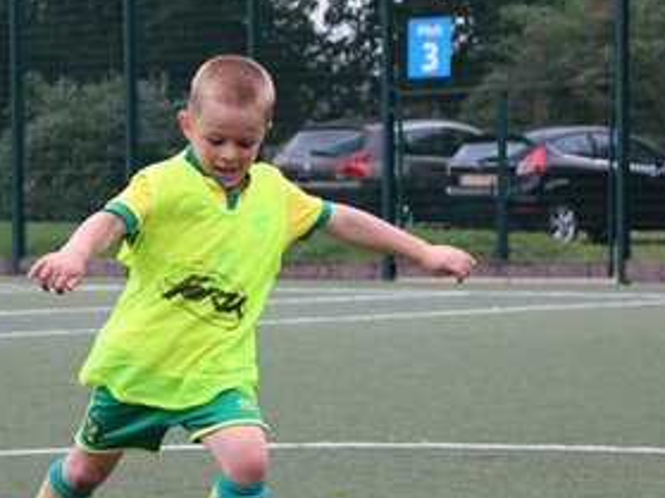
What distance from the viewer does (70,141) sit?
32.5 meters

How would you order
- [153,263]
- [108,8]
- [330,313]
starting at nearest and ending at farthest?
[153,263]
[330,313]
[108,8]

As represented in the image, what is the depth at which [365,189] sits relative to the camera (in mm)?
29888

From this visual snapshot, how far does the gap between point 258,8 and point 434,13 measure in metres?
2.78

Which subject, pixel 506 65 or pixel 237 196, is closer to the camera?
pixel 237 196

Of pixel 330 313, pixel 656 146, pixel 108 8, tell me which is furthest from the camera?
pixel 108 8

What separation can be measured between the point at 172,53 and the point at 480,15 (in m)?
5.07

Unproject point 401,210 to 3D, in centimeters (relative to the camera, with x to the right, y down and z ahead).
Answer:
(91, -50, 2985)

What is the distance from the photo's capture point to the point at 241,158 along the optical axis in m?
6.09

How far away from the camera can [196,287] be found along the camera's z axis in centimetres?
620

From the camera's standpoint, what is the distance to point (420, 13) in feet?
96.7

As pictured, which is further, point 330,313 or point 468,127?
point 468,127

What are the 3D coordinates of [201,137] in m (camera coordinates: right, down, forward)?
(-0.35, -0.30, 6.10)

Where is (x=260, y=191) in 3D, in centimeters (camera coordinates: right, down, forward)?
(-20, -16, 636)

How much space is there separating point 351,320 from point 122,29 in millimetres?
12713

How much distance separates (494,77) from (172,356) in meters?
22.9

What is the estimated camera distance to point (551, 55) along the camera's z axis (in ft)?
92.7

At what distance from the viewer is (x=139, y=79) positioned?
105 feet

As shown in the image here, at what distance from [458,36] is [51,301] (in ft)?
24.0

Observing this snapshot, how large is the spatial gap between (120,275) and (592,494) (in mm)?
23213

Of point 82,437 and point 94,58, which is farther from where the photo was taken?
point 94,58

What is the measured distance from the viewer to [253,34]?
3076 centimetres

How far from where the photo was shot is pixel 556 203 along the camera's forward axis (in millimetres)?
28451
